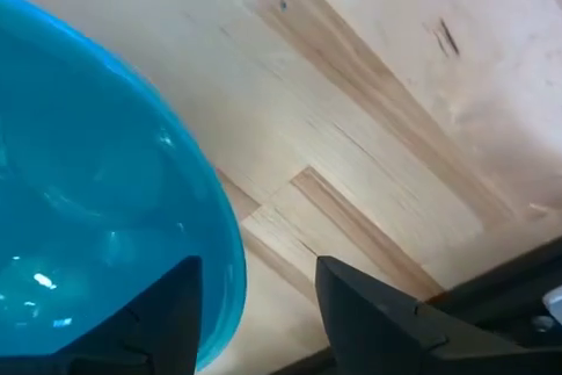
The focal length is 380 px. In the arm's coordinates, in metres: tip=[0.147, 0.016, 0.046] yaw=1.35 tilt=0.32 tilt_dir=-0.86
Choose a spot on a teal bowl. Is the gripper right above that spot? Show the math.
Teal bowl: at (42, 187)
Spot straight below the gripper: (285, 169)
Offset right in the picture ≈ -0.098 m
Offset up in the picture ≈ -0.005 m
Picture right, in the arm's axes = (cos(yaw), sin(yaw)) = (cos(1.35), sin(1.35)) = (0.219, 0.976)
Picture up, in the arm's axes = (-sin(yaw), cos(yaw)) = (-0.976, 0.219)
Move = offset right · picture right + offset up · picture up = -0.098 · (0.219, 0.976) + (-0.005) · (-0.976, 0.219) = (-0.017, -0.097) m
Target = tip + move = (0.147, 0.016) + (-0.017, -0.097) = (0.130, -0.081) m
Distance to move = √((-0.017)² + (-0.097)²) = 0.098 m
Lined up (within 0.02 m)? 0.098 ≥ 0.02, so no
